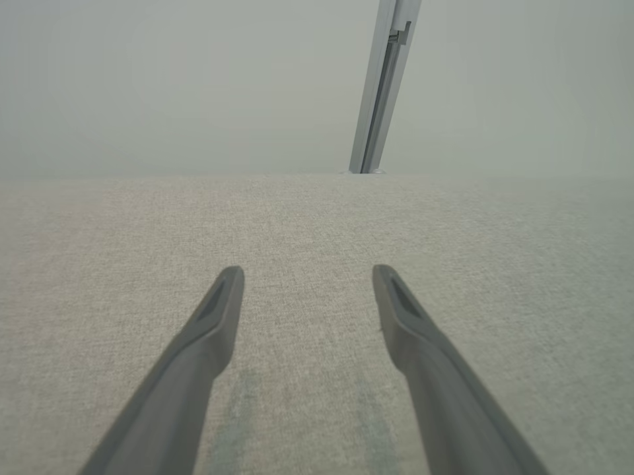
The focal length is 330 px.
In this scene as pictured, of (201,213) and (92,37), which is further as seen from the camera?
(92,37)

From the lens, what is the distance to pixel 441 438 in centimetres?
6.2

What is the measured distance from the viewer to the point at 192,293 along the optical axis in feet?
0.55

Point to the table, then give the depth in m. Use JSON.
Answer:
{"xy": [286, 212], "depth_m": 0.246}

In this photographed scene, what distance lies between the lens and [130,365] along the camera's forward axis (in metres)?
0.13

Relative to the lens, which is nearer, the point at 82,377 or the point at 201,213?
the point at 82,377

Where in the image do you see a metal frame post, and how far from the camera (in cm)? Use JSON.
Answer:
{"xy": [383, 86], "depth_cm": 56.8}

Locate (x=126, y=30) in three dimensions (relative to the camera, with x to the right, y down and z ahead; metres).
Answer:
(-0.249, -0.271, 0.405)

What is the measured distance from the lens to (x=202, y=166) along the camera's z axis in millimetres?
546

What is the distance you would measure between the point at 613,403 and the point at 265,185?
262 mm

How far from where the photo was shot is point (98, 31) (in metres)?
0.40

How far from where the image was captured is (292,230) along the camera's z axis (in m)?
0.22

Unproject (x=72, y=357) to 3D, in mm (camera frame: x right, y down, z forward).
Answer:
(-101, 50, 131)

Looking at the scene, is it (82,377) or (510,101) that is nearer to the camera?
(82,377)

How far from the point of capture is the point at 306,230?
225 mm

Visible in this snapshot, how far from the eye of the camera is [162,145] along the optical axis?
506mm

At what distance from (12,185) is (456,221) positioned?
1.180 feet
